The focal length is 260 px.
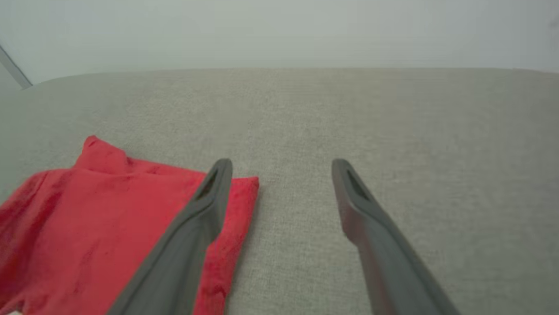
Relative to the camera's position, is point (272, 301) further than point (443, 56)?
No

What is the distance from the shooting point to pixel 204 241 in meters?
0.075

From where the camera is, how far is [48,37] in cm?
68.6

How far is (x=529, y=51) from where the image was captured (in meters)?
0.463

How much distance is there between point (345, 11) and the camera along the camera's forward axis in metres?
0.490

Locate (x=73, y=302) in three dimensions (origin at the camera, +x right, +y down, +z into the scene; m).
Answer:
(-0.138, 0.098, 0.165)

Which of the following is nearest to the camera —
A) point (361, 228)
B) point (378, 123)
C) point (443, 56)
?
point (361, 228)

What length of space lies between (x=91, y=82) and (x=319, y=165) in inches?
19.93

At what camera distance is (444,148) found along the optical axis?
248 millimetres

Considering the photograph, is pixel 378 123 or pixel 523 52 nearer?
pixel 378 123

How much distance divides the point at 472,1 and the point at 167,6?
2.024ft

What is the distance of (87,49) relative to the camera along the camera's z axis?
68.7 centimetres

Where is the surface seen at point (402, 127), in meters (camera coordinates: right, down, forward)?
(0.136, -0.034, 0.278)

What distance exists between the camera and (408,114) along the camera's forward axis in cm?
29.4

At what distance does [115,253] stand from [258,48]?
51.8 cm

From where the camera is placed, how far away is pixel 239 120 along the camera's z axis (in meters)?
0.315

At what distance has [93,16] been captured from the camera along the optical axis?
0.611m

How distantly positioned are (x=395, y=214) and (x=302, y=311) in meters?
0.103

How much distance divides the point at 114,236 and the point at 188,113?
7.60 inches

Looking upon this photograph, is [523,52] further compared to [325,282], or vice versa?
[523,52]

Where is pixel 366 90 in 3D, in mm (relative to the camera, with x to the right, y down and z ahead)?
(118, -91, 340)

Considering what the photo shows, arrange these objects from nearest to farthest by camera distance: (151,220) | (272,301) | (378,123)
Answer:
(272,301)
(151,220)
(378,123)

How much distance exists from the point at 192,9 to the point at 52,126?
36.6 cm
